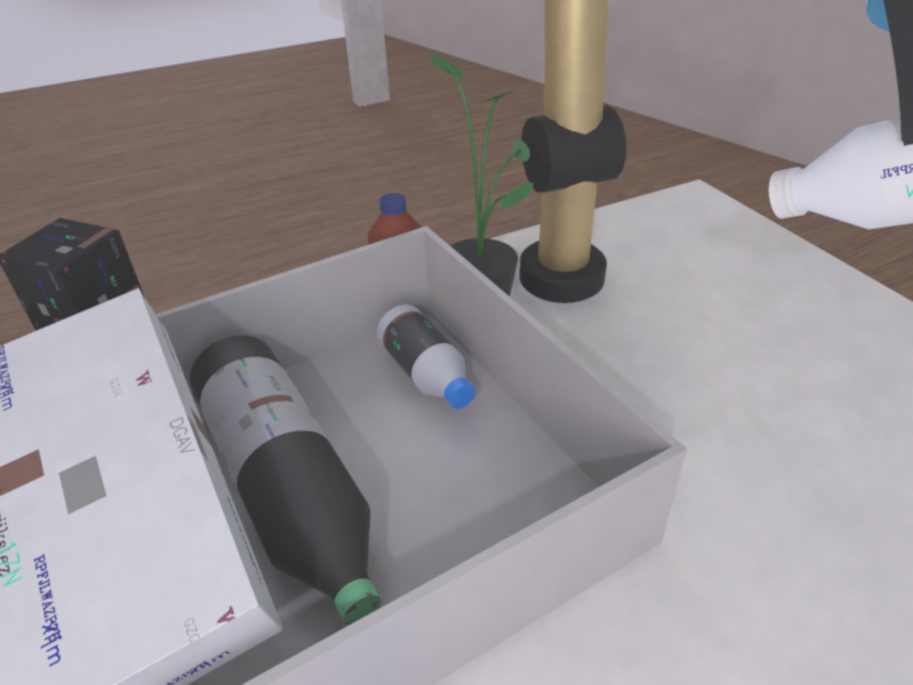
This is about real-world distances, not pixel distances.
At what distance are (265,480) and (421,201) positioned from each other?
8.395 ft

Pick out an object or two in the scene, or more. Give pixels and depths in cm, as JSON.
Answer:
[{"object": "bottle", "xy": [286, 473], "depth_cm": 54.8}]

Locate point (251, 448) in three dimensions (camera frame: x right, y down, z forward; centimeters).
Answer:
(-17.2, 8.9, 57.7)

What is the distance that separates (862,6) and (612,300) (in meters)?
2.651

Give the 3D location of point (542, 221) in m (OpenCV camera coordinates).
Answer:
(0.105, -0.148, 0.843)

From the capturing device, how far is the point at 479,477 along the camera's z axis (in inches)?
25.62

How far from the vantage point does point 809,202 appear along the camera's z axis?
0.417 m

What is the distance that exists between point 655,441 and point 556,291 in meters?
0.350

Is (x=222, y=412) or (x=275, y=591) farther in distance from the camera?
(x=222, y=412)

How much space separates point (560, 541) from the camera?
1.605 feet

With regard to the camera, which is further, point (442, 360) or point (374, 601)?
point (442, 360)

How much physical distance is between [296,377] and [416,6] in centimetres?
447.7

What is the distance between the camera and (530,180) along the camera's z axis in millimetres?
815

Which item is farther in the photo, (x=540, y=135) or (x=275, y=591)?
(x=540, y=135)

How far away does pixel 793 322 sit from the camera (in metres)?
0.827

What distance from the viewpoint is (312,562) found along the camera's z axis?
513mm

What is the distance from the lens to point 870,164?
14.82 inches

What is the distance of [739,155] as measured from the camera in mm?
3267
